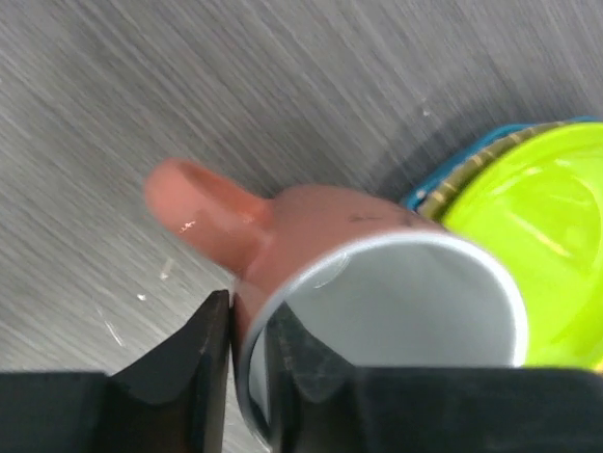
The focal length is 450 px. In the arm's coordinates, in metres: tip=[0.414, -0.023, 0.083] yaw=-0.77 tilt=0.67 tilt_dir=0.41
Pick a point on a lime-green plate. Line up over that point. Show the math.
Lime-green plate: at (569, 207)
Where the gripper would land: (205, 255)
Offset right in the image ≈ 0.179 m
Offset up in the image ≈ 0.020 m
Image right, in the arm's axes = (cos(yaw), sin(yaw)) = (cos(-0.77), sin(-0.77)) = (0.718, -0.696)
Image up, in the arm's axes = (-sin(yaw), cos(yaw)) = (0.696, 0.718)
Move = offset right × image right + offset up × image up = 0.179 × (0.718, -0.696) + 0.020 × (0.696, 0.718) = (0.142, -0.110) m
Goal = tip + move = (0.414, -0.023) + (0.142, -0.110) = (0.556, -0.133) m
Length of the move = √(0.142² + (-0.110)²) = 0.180 m
Lined up already (within 0.02 m)? 0.180 ≥ 0.02, so no
